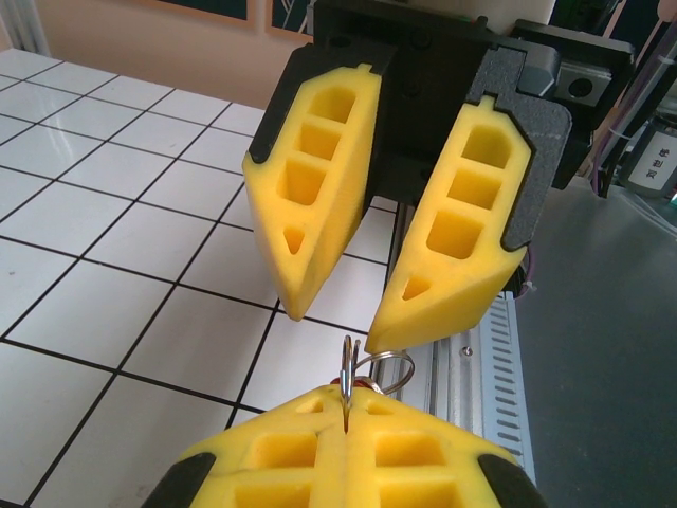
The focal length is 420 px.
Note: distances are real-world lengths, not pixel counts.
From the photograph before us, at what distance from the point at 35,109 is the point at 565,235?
755mm

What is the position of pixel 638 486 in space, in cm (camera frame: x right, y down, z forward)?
(23.9, 18.2, 32.9)

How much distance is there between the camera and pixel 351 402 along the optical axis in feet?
0.266

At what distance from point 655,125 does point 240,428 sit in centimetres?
75.6

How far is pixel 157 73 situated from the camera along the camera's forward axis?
2.465 feet

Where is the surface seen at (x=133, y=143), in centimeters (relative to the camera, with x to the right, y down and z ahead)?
(-27.4, -15.3, 56.2)

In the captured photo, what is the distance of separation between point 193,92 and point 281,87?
738mm

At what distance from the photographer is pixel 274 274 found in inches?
3.94

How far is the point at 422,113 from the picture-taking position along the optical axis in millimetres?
137

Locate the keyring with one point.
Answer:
(349, 367)

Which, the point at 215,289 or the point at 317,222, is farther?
the point at 215,289

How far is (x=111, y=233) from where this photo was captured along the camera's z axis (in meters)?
0.437

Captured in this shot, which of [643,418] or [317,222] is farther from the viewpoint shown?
[643,418]

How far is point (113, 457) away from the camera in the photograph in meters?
0.286

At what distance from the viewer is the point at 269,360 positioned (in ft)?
1.180

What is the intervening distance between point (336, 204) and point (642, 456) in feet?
1.300

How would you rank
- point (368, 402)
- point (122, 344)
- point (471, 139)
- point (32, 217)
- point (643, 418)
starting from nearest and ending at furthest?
point (368, 402) < point (471, 139) < point (122, 344) < point (643, 418) < point (32, 217)

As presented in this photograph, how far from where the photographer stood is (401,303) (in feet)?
0.301
